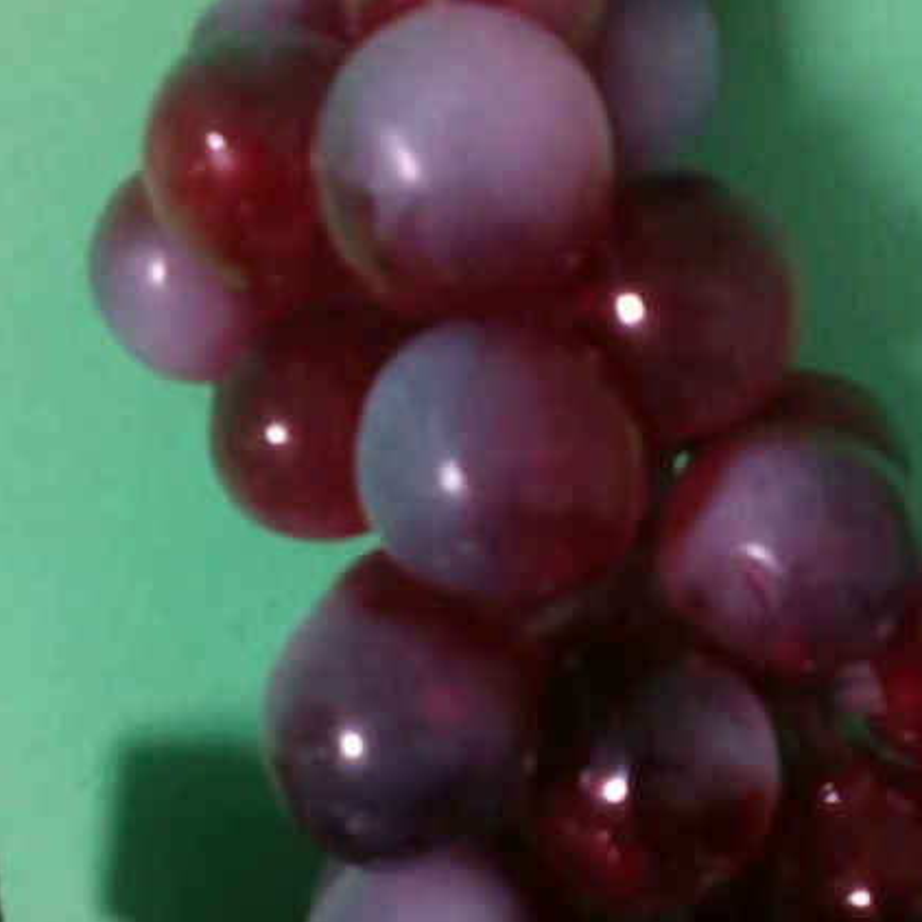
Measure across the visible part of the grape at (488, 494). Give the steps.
True size ≈ 1.7 cm
Edges: (449, 591), (553, 338)
Size in pixels = √((553 − 449)² + (591 − 338)²) = 274 px
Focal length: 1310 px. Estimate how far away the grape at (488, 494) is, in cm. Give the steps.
Depth = focal length × true size / size in pixels = 1310 × 1.7 / 274 = 8.1 cm
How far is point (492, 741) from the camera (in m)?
0.082
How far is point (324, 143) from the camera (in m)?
0.089
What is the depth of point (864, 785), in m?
0.096
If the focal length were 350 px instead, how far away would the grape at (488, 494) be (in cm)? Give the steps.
Depth = focal length × true size / size in pixels = 350 × 1.7 / 274 = 2.2 cm
